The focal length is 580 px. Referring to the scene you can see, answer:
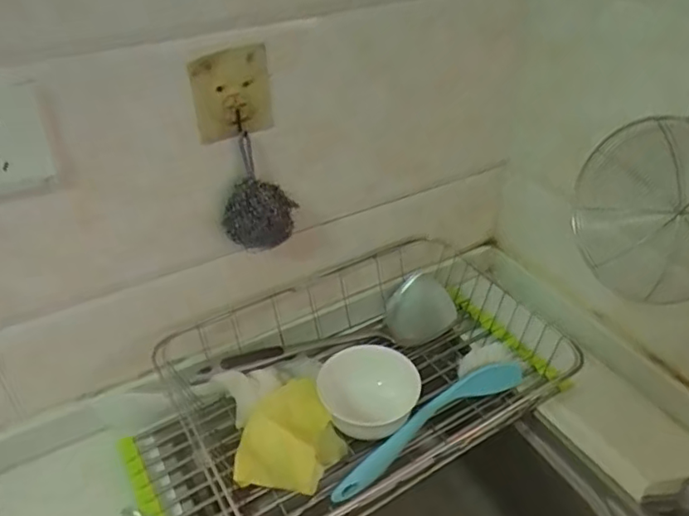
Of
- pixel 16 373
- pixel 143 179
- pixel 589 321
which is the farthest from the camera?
pixel 589 321

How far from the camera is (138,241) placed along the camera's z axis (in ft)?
1.864

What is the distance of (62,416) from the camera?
62.8cm

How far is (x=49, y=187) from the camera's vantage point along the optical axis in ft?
1.652

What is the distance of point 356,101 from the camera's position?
0.620 m

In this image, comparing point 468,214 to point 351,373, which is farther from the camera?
point 468,214

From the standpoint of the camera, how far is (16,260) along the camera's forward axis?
53.3 cm

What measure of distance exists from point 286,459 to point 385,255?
28.7cm

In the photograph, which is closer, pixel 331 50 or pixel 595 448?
pixel 331 50

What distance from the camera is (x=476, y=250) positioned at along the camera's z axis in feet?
2.776

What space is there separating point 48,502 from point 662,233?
67.4 cm

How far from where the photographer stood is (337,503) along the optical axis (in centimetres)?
57.4

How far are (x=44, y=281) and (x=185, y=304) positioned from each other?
0.143m

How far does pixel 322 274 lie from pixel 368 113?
0.203 metres

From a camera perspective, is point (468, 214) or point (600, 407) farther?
point (468, 214)

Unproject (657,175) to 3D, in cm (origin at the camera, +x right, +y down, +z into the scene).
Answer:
(33.3, -8.8, 61.4)

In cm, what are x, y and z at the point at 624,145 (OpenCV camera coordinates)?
(30.3, -12.2, 62.4)

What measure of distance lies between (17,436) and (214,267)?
0.882 ft

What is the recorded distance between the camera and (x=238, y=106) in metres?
0.551

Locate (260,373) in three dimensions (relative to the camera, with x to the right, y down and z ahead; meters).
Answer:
(-0.096, 0.132, 0.676)

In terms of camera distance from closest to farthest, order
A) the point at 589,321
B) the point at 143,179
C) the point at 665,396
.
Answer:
the point at 143,179, the point at 665,396, the point at 589,321

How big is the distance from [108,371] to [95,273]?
135 mm

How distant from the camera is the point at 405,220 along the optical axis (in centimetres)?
74.4
